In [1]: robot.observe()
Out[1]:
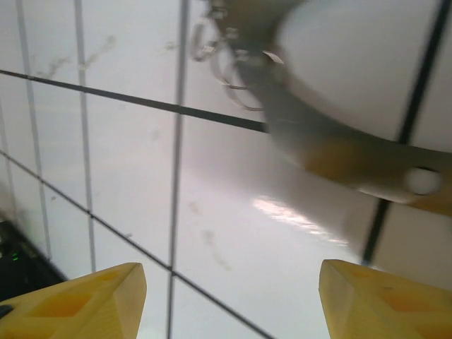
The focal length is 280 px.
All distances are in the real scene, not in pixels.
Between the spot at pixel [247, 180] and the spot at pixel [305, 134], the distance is 1.3 inches.
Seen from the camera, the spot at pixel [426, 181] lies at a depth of 3.3 inches.
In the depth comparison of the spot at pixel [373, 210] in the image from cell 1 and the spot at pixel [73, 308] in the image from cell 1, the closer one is the spot at pixel [73, 308] in the image from cell 1.
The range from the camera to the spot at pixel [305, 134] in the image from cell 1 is 4.1 inches.
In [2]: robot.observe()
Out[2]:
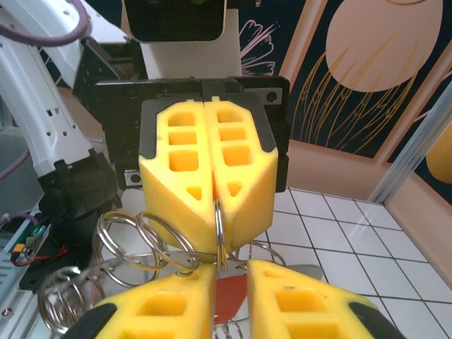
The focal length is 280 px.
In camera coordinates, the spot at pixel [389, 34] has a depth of 23.9 inches.
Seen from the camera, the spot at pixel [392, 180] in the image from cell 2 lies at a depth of 32.0 inches.
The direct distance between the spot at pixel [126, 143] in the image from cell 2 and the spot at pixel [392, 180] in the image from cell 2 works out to 33.9 inches.
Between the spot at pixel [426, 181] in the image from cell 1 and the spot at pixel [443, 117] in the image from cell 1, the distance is 0.7 inches.
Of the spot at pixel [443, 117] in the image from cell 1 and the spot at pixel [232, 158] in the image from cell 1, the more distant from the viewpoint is the spot at pixel [232, 158] in the image from cell 1.
